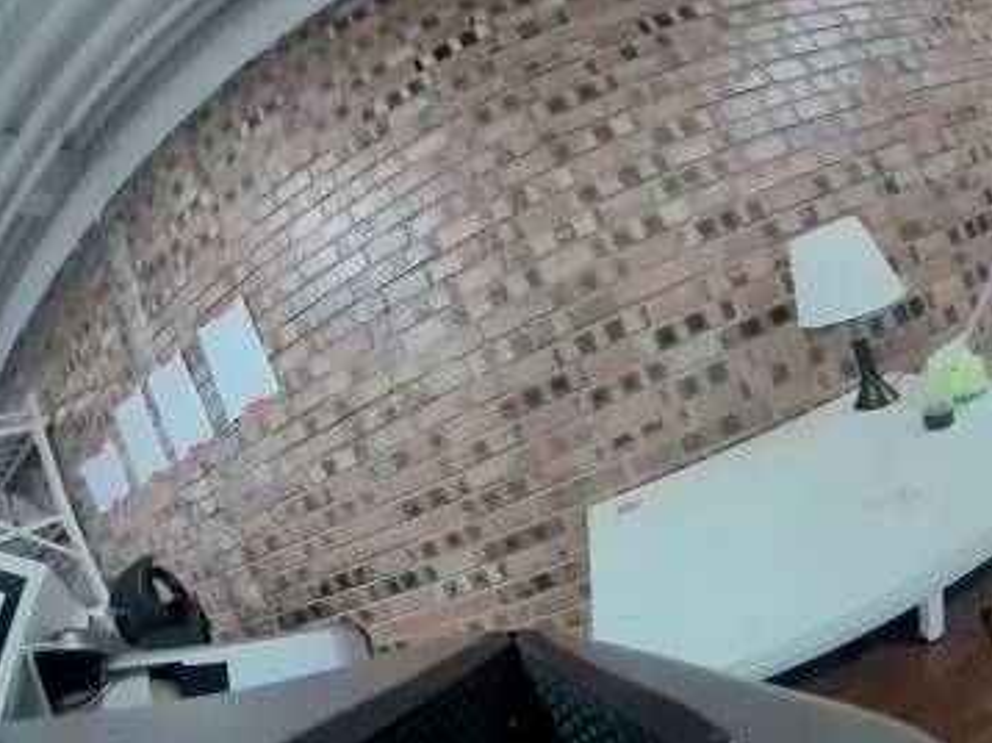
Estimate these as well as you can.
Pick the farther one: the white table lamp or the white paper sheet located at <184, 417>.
The white paper sheet
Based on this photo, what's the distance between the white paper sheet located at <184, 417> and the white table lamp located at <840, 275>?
171.4 cm
